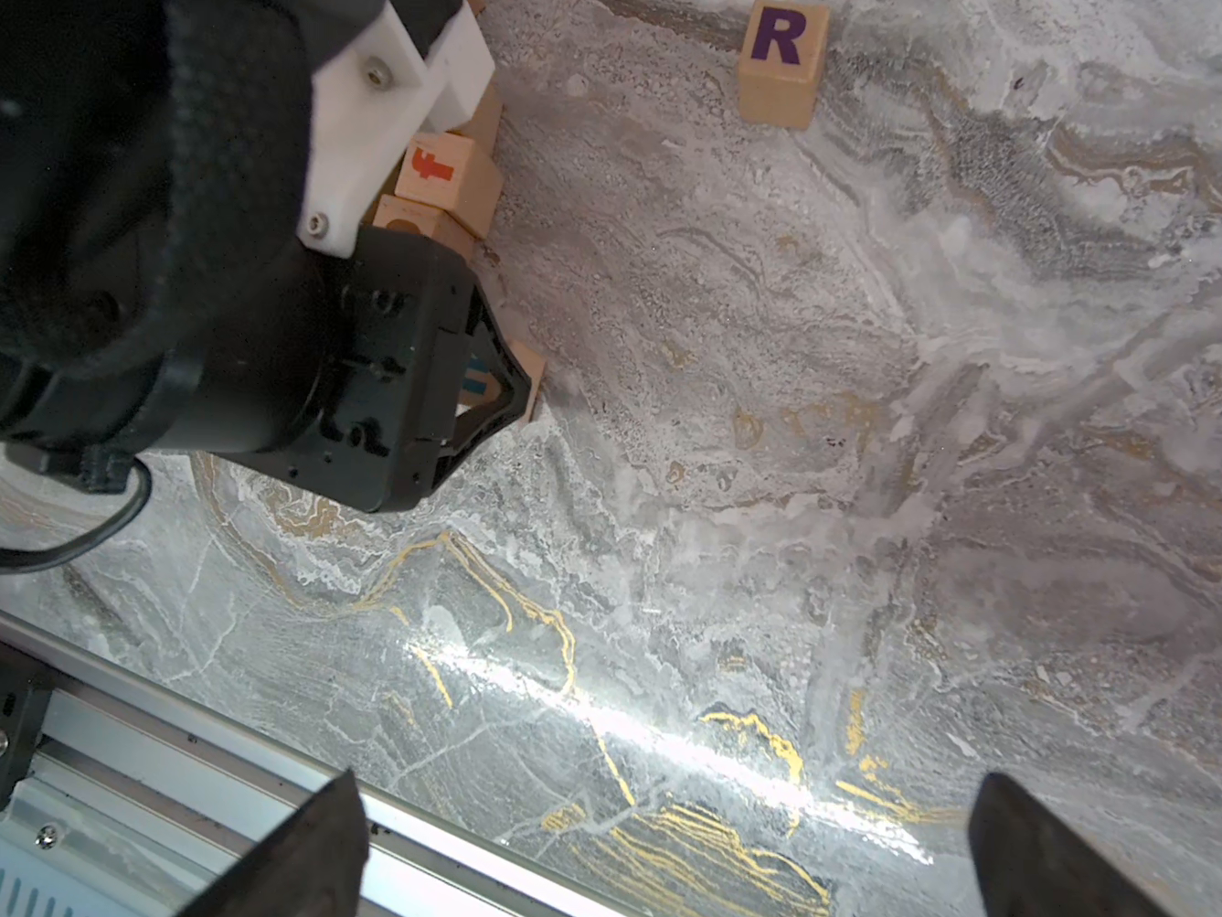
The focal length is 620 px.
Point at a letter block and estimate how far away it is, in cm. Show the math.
Location: (782, 58)
Edge pixels: (740, 57), (823, 69)
Apparent size = √((823 - 740)² + (69 - 57)²) = 84 px
Physical size ≈ 3.2 cm
Depth = focal length · physical size / apparent size = 620 · 3.2 / 84 = 23.6 cm
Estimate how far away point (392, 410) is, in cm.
15.4
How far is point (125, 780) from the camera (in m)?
0.297
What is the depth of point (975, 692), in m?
0.232
